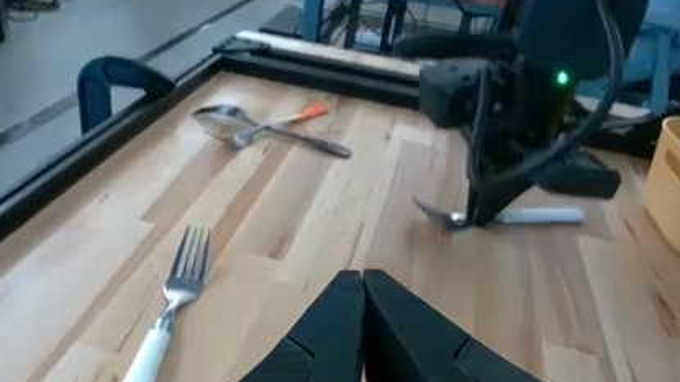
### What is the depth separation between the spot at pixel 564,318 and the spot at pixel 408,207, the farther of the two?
9.5 centimeters

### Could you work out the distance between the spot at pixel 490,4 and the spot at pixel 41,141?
178.6 centimeters

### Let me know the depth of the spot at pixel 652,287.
41.3 centimeters

